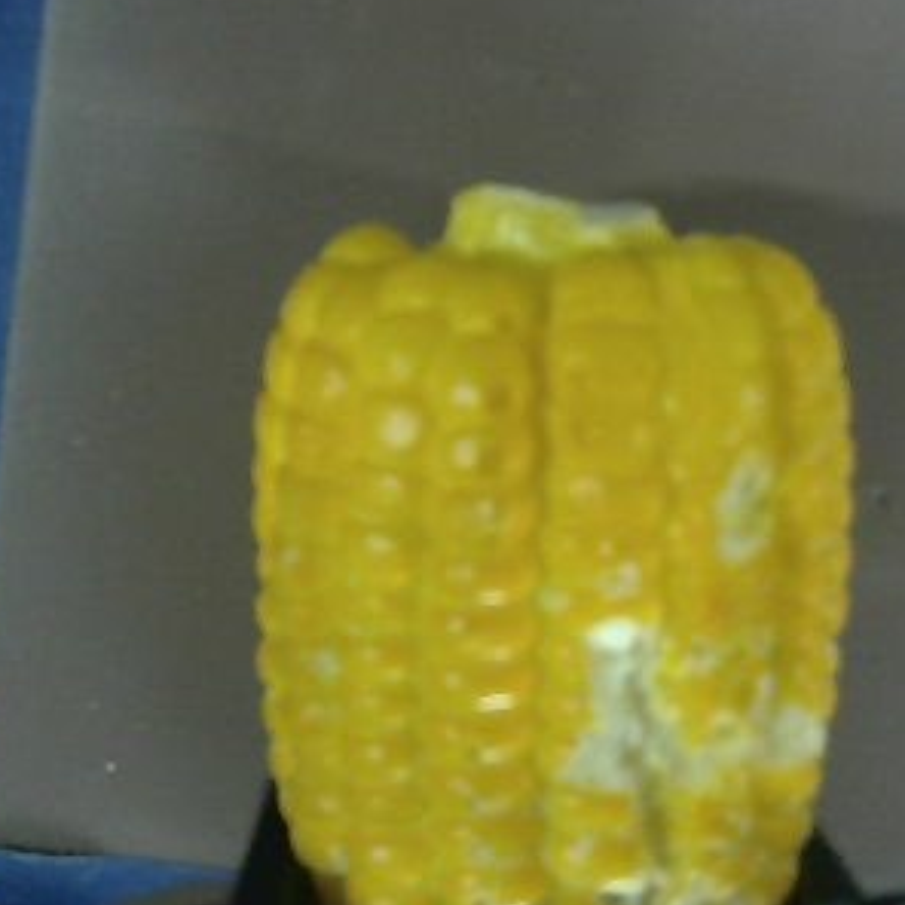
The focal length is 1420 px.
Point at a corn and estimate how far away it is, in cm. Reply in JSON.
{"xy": [557, 454], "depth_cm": 10.8}
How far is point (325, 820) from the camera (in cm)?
11.8
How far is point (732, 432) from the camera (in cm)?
10.8
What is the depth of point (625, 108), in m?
0.147
